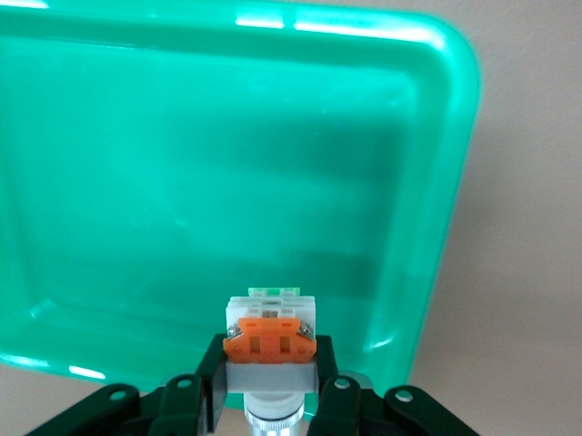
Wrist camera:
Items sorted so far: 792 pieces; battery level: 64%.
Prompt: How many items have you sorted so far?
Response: I have sorted 792 pieces so far.

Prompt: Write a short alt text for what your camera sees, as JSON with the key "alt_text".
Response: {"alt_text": "A robot gripper with orange and white parts over a shiny green plastic tray on a pale surface."}

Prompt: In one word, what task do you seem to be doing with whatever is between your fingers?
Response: Placing

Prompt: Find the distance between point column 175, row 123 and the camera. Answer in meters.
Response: 0.220 metres, roughly.

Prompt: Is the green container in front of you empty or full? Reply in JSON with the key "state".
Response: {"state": "empty"}

